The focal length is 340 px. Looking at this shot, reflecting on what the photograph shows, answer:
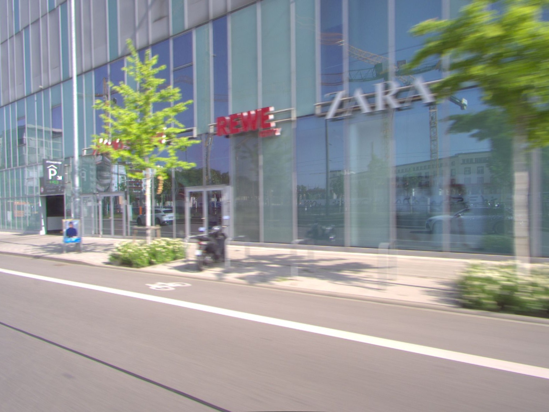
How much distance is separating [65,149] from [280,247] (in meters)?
16.6

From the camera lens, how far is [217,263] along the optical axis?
10199 millimetres

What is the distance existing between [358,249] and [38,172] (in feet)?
75.0

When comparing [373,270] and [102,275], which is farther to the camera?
[102,275]

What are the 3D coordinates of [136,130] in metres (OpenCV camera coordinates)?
(-4.24, -2.23, 10.58)

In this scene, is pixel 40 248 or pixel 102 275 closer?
pixel 102 275

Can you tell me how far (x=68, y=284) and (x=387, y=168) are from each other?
9806 mm

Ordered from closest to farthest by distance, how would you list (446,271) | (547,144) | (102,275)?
(547,144) → (446,271) → (102,275)

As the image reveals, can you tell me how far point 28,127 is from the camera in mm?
24197

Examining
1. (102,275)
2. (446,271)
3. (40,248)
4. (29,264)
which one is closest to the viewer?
(446,271)

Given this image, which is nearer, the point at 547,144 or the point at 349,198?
the point at 547,144

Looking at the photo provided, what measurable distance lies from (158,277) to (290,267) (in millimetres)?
3408

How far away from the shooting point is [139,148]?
10921 mm

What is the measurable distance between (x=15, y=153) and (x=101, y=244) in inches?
607

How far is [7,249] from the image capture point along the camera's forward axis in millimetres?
15169

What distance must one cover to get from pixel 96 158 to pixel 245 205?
1090 cm

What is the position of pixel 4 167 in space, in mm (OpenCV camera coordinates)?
(-20635, -2833, 26560)

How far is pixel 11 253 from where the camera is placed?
14243mm

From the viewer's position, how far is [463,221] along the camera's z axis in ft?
59.8

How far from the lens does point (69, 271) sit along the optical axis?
383 inches

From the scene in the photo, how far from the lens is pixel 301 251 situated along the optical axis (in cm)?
1155

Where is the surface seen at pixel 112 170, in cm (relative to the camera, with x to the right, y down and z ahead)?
(-876, -186, 1864)

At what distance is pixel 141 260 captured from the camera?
10.1 meters
